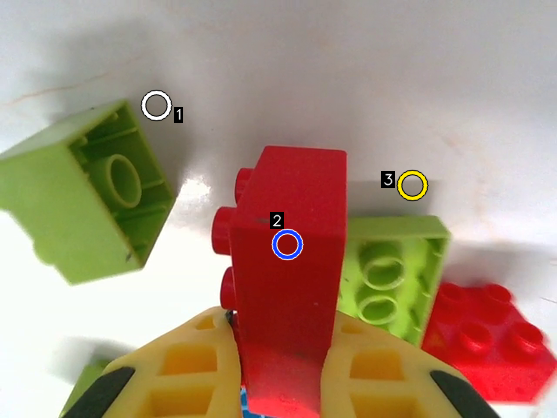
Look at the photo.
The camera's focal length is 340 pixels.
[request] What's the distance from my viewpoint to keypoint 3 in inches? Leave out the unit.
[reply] 3.9
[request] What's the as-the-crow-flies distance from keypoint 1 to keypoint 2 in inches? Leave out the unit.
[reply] 2.1
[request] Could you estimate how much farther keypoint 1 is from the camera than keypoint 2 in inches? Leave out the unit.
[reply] 1.2
